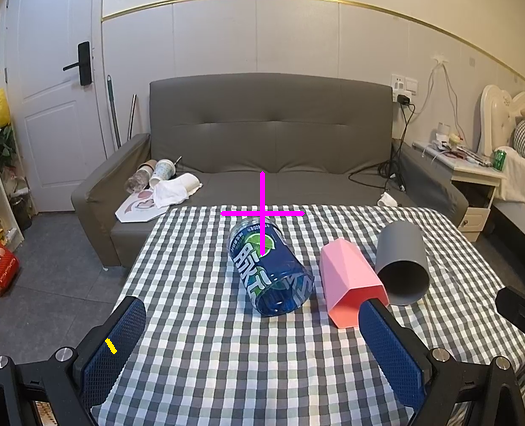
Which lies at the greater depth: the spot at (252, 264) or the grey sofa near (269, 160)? The grey sofa near (269, 160).
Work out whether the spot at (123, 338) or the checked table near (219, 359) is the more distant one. The checked table near (219, 359).
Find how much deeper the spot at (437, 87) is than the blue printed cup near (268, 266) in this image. 843 mm.
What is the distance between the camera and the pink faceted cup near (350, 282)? 233 mm.
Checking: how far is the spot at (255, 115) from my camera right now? 1094 mm.
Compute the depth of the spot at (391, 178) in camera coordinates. 1114 mm.
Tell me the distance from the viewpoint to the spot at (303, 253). 364 mm.
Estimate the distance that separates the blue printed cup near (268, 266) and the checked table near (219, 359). 104 mm.
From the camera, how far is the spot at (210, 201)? 912 mm.
